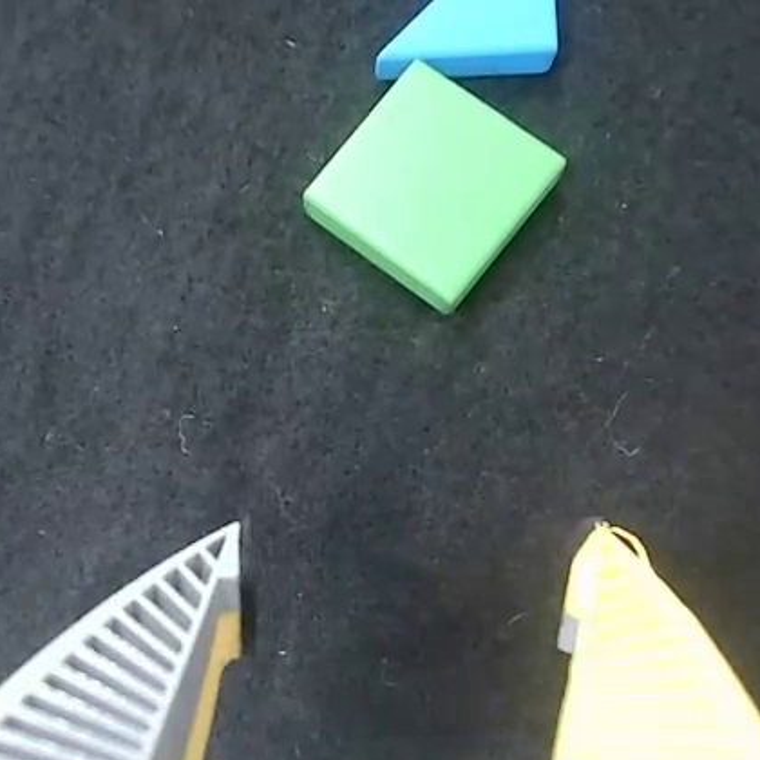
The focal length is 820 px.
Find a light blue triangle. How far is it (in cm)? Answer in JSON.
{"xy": [475, 42], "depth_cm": 16.1}
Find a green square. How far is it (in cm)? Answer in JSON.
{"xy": [435, 180], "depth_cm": 15.4}
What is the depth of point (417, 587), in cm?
15.0
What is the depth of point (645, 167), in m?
0.158
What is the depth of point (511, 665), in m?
0.146
